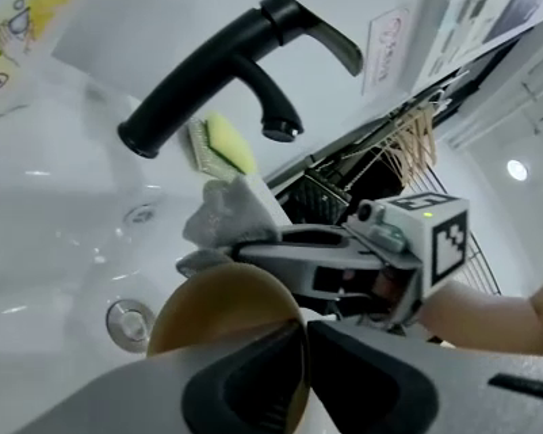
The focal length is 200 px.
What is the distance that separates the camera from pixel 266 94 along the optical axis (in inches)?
4.98

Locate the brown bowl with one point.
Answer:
(210, 305)

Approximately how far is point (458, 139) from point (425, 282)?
5.522 metres

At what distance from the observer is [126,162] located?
0.498 feet

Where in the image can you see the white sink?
(7, 271)

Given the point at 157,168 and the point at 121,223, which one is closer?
the point at 121,223

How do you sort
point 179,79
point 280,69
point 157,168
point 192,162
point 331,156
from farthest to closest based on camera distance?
point 331,156 > point 280,69 > point 192,162 > point 157,168 > point 179,79

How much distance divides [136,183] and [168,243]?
4.19 inches

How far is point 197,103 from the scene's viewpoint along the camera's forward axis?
0.521 ft

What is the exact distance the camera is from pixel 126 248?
7.29 inches

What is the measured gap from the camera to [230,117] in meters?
0.339

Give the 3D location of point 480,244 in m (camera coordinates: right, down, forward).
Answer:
(4.354, 0.572, 2.964)

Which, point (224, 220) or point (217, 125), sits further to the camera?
point (217, 125)

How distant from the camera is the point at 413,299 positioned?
0.403ft

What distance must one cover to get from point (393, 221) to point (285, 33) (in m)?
0.179

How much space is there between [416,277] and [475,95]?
5590mm

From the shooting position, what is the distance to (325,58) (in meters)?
0.321

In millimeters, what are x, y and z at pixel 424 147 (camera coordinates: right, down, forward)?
(657, -316, 718)

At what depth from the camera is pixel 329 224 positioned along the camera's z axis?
26.84 inches
